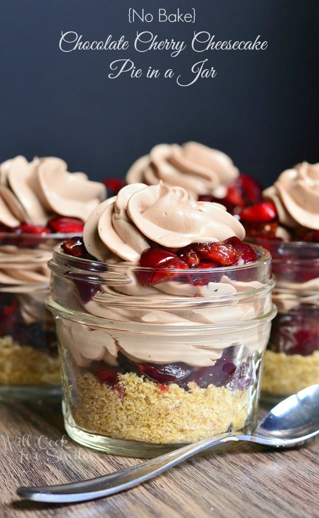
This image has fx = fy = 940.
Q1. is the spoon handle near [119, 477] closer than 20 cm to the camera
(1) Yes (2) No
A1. (2) No

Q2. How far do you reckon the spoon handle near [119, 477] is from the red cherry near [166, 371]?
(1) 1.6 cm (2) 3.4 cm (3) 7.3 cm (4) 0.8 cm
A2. (2) 3.4 cm

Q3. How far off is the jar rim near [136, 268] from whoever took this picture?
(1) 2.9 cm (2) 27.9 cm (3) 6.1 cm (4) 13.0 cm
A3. (2) 27.9 cm

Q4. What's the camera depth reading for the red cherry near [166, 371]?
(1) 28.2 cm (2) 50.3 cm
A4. (1) 28.2 cm

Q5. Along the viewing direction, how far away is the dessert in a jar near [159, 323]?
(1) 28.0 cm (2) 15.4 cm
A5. (1) 28.0 cm

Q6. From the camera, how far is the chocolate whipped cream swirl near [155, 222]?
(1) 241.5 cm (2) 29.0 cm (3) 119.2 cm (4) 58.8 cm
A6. (2) 29.0 cm

